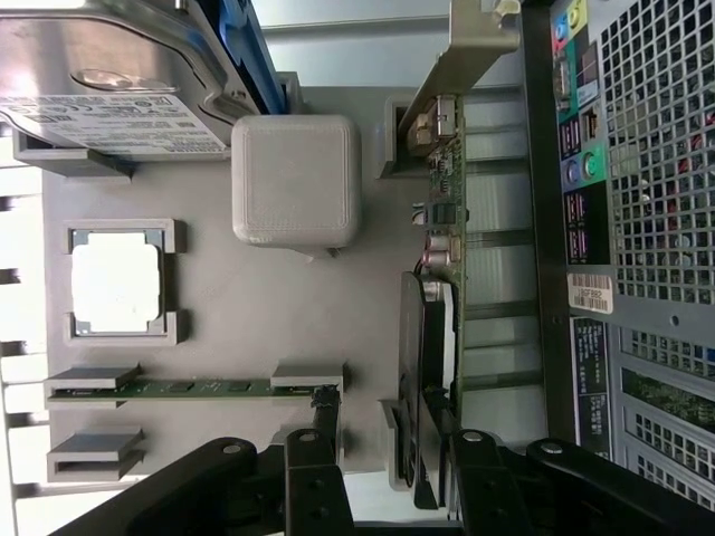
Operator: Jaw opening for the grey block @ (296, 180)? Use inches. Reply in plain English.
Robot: The real width of the grey block @ (296, 180) is roughly 1.1 in.
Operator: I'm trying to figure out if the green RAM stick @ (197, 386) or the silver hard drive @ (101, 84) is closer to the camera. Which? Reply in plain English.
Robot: Comparing the green RAM stick @ (197, 386) and the silver hard drive @ (101, 84), the smaller distance from the camera belongs to the silver hard drive.
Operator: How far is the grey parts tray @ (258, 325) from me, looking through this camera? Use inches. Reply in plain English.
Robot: The distance from the camera to the grey parts tray @ (258, 325) is 9.3 in.
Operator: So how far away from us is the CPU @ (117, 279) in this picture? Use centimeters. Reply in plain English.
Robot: Along the camera's viewing axis, the CPU @ (117, 279) is 21.8 cm out.
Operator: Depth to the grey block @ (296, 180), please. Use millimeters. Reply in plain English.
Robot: The grey block @ (296, 180) lies at roughly 95 mm from the camera.
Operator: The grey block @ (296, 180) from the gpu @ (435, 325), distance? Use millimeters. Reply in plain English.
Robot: The grey block @ (296, 180) and the gpu @ (435, 325) are 87 mm apart.
